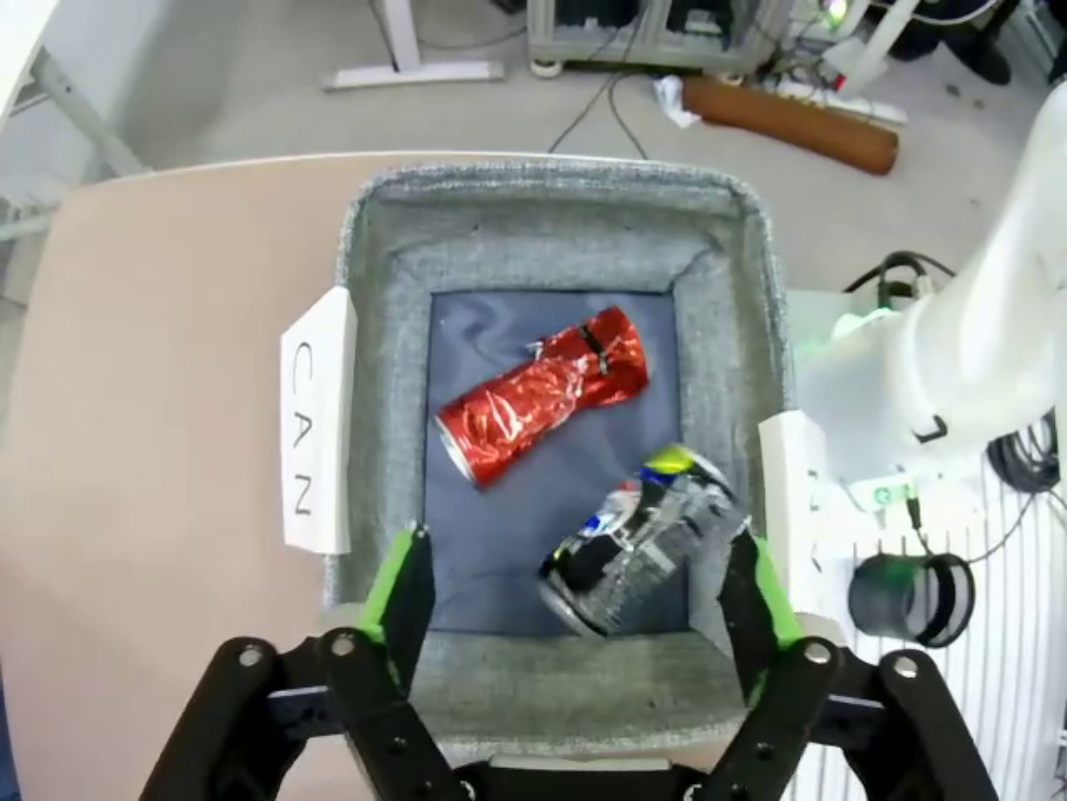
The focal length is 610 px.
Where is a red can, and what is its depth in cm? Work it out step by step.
Pixel: (544, 396)
Opposite edges: (449, 452), (639, 335)
Size in pixels = sqrt((639 - 449)^2 + (452 - 335)^2) = 223 px
Actual size ≈ 12.3 cm
Depth = focal length * actual size / size in pixels = 610 * 12.3 / 223 = 33.6 cm
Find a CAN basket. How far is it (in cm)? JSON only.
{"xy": [732, 302], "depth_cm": 34.9}
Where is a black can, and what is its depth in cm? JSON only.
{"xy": [642, 536], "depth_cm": 31.3}
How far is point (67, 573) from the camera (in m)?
0.340
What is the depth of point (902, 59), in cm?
146.7
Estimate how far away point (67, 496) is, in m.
0.352
